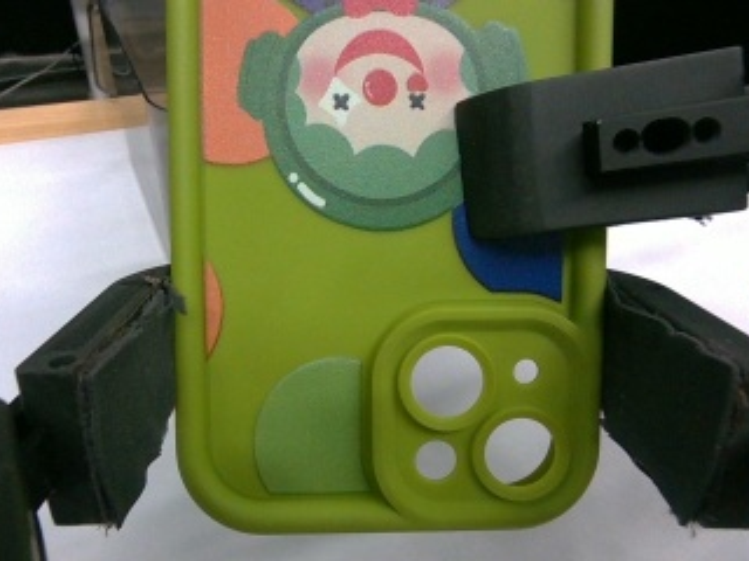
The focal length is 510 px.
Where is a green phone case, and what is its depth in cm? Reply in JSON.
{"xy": [387, 344], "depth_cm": 8.1}
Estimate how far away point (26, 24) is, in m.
1.489
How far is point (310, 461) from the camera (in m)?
0.082
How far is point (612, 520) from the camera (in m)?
0.193
